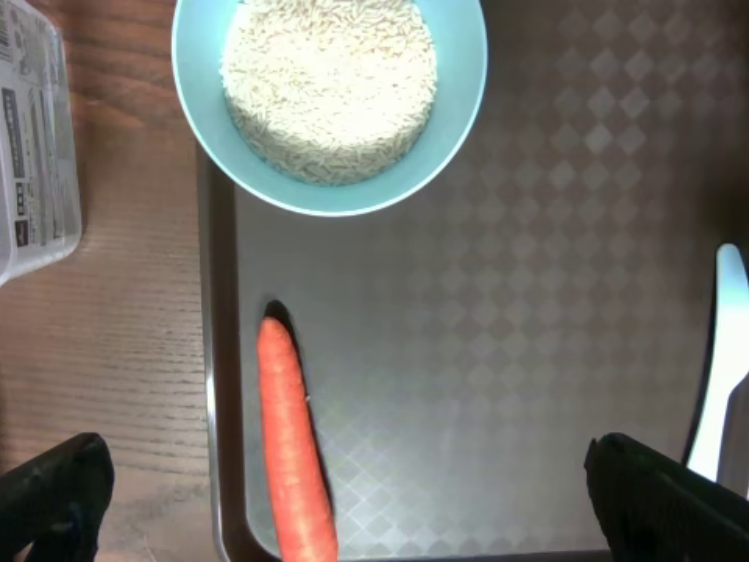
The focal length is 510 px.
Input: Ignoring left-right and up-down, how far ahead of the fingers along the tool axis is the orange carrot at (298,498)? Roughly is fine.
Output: 11 cm
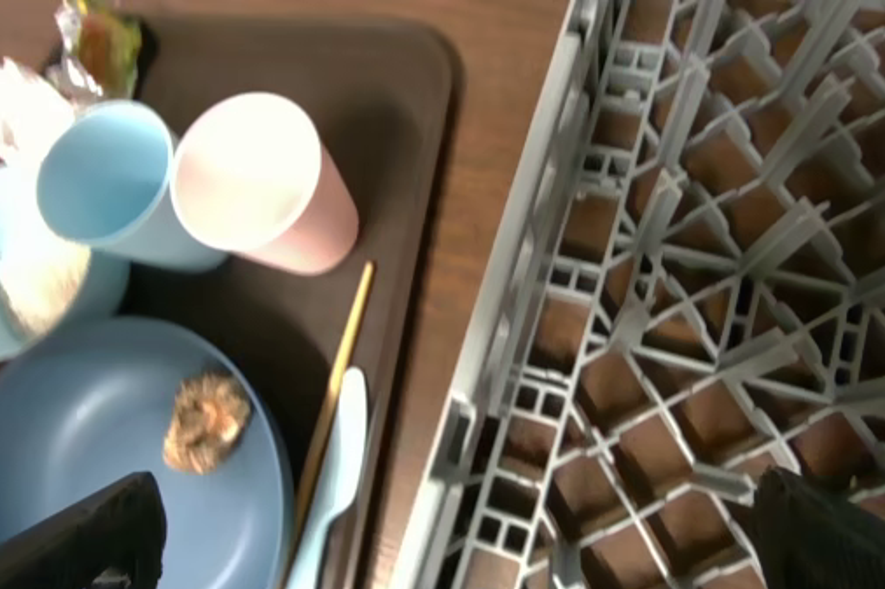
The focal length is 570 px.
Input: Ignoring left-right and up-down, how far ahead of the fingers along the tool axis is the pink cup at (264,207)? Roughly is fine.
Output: 24 cm
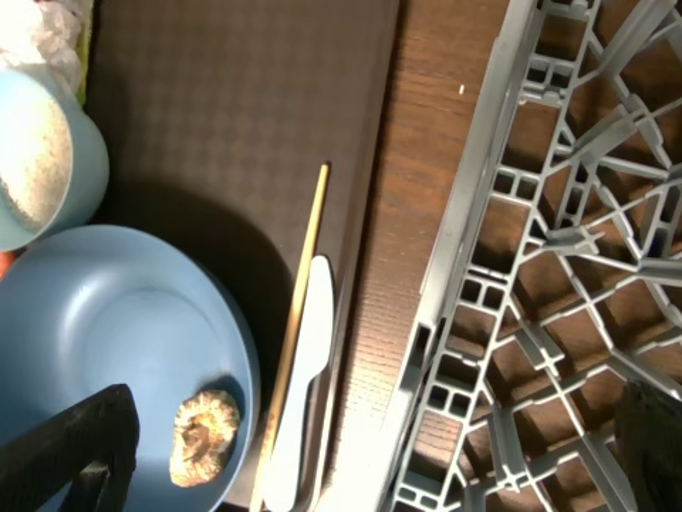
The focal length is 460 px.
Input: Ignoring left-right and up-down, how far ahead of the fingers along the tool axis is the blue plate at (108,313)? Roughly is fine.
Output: 21 cm
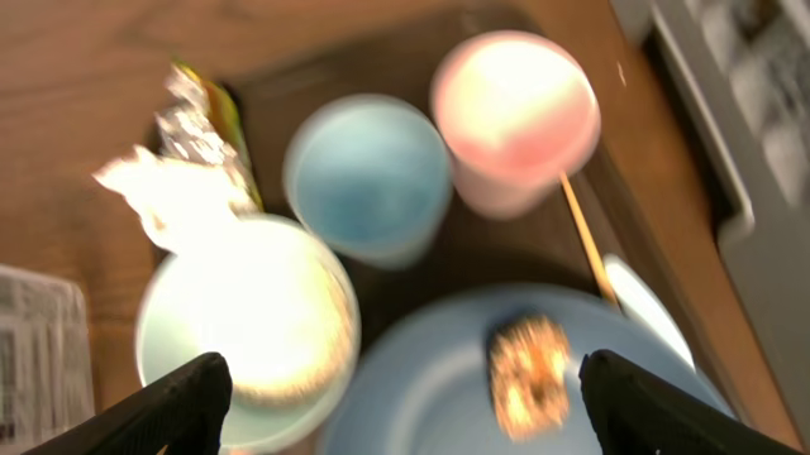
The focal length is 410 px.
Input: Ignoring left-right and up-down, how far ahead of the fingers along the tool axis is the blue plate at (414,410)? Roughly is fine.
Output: 9 cm
